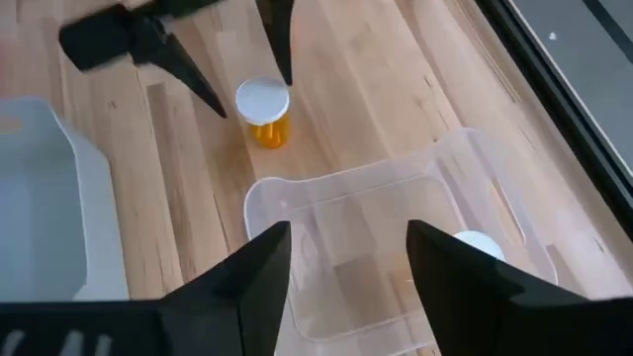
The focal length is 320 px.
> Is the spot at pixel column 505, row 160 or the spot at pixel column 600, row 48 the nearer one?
the spot at pixel column 505, row 160
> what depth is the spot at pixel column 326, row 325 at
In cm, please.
around 27.5cm
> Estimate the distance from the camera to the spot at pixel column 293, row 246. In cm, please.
around 29.7cm
